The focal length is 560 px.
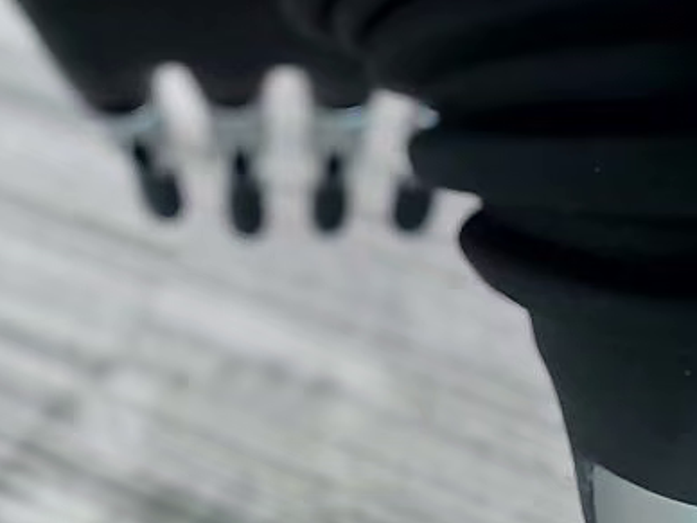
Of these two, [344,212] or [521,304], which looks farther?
[344,212]

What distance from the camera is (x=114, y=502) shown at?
0.228m

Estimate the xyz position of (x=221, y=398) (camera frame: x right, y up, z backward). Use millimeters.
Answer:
(-61, -65, -260)

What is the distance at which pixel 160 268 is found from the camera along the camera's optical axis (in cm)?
30.5

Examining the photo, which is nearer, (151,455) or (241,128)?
(241,128)

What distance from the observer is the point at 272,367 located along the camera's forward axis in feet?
0.893

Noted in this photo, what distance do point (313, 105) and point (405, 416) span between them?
0.543 feet

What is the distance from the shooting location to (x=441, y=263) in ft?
1.045

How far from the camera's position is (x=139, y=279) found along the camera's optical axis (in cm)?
29.9

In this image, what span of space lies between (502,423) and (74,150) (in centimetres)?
30.0

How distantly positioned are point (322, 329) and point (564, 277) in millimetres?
224

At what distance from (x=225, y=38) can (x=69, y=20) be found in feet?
0.085

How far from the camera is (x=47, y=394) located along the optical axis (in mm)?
256

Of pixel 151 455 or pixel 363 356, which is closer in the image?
pixel 151 455

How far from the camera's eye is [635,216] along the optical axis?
6.4 centimetres

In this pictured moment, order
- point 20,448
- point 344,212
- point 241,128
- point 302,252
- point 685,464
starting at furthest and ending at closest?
1. point 302,252
2. point 20,448
3. point 344,212
4. point 241,128
5. point 685,464

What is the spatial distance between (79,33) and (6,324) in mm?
230

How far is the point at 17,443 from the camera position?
9.47 inches

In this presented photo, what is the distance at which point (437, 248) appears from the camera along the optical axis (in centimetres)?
32.5

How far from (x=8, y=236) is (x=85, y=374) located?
10.5 centimetres

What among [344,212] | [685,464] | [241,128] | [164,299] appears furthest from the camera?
[164,299]

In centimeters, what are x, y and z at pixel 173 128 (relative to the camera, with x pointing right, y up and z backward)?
(-11.7, 8.7, -37.9)

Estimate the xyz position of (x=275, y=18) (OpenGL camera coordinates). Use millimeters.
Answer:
(-13, 43, -105)
